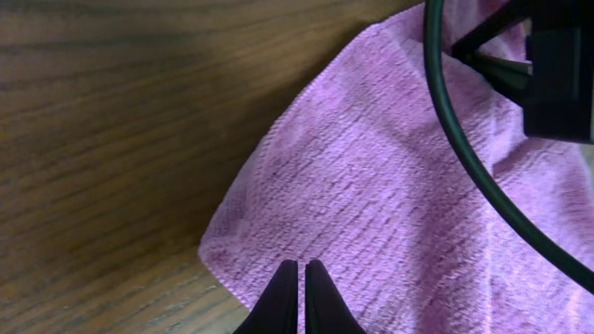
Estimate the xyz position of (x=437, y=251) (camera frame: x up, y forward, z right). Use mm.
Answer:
(-46, 162, 75)

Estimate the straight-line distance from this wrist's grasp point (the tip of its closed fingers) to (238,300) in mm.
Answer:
45

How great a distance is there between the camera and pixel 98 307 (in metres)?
0.12

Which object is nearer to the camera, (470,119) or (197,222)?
(197,222)

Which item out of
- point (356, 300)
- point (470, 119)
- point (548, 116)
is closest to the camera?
point (548, 116)

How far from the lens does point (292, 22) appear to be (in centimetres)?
16.7

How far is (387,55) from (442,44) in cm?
5.7

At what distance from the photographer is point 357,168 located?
0.16 metres

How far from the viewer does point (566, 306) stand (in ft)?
0.65

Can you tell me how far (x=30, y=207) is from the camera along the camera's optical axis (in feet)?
0.37

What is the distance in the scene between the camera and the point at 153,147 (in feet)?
0.43

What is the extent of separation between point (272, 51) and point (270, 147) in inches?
2.14

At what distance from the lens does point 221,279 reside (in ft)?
0.42

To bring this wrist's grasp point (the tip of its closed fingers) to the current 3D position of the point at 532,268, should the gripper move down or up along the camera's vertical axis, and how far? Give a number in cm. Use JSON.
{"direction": "down", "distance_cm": 3.1}

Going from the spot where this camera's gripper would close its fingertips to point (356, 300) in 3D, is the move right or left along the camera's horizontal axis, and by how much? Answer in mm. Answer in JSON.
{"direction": "right", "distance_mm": 30}

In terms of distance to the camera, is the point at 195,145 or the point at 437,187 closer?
the point at 195,145

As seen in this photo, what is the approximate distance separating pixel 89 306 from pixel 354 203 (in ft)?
0.40

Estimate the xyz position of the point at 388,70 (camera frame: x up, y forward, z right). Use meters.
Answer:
(0.054, 0.169, 0.050)

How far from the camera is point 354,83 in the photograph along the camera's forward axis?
6.49 inches

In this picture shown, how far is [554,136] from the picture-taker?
0.12 m

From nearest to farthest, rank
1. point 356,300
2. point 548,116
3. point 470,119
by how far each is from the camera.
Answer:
point 548,116
point 356,300
point 470,119

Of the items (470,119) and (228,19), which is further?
(470,119)

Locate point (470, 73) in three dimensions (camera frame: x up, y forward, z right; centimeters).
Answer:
(5.7, 18.2, 10.4)

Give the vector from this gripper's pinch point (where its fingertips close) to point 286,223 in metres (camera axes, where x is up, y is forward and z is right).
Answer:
(0.007, 0.047, -0.005)

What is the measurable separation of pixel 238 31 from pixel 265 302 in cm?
13.5

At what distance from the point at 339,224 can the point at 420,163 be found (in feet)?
0.20

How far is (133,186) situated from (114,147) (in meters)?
0.02
